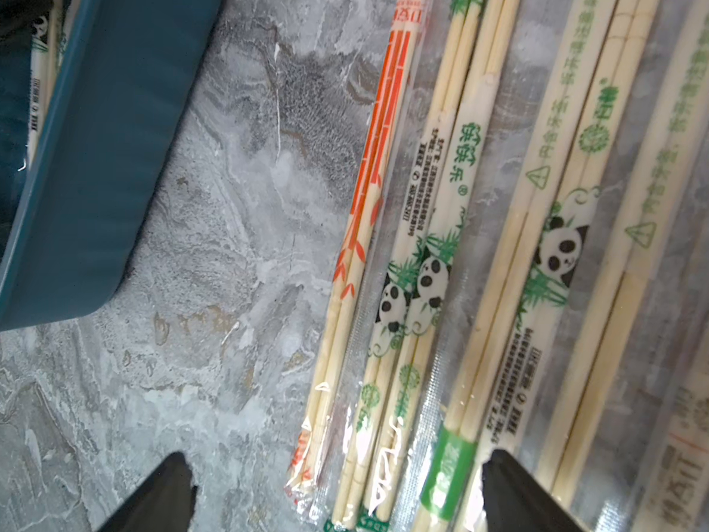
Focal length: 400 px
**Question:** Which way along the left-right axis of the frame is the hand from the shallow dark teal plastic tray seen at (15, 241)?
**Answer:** right

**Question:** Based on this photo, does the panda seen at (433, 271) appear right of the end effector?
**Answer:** yes

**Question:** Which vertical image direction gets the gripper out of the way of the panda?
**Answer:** down

